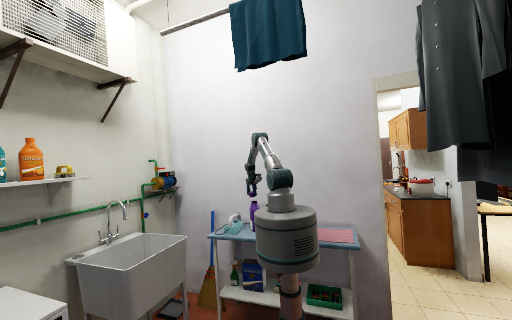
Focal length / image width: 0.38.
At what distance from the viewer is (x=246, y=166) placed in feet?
5.772

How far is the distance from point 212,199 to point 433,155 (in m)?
2.971

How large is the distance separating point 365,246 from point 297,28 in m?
1.716

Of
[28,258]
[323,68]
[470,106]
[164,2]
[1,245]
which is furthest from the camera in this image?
[164,2]

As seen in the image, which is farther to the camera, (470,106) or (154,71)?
(154,71)

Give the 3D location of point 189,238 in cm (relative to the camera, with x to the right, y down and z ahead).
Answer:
(-75.6, 89.2, 236.8)

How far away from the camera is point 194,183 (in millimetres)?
2328

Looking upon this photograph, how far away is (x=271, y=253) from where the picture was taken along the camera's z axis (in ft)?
3.337

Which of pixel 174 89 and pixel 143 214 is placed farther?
pixel 174 89

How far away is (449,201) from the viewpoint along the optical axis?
8.083 feet

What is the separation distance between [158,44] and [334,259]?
287.1 centimetres

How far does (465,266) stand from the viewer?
7.438 ft

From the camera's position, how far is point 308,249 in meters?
1.012

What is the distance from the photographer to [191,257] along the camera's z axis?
236.3cm

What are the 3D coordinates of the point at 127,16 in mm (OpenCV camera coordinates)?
(-1010, -1128, 1638)

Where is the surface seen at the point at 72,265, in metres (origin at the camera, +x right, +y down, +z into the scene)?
(-1.220, 0.702, 1.385)

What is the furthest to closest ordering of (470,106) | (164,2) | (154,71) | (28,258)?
(154,71) > (164,2) > (28,258) > (470,106)

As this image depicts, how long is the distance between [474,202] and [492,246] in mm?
1512

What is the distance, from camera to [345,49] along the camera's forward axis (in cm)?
175.9

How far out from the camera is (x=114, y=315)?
50.21 inches

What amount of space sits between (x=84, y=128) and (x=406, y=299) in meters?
3.236

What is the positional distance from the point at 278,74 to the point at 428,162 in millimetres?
2620

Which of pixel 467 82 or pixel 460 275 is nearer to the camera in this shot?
pixel 467 82
